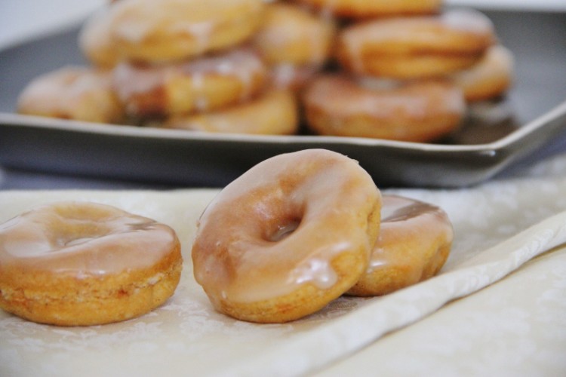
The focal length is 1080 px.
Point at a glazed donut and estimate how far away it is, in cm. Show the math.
Location: (287, 237)
Endpoints: (207, 294), (369, 176)
Size in the image = sqrt((369 - 207)^2 + (294 - 176)^2) = 200 px
True size ≈ 7.7 cm
Distance from the camera = focal length * true size / size in the image = 1080 * 7.7 / 200 = 41.6 cm
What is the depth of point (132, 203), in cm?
53.1
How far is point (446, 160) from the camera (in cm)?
55.8
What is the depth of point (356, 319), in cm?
39.1
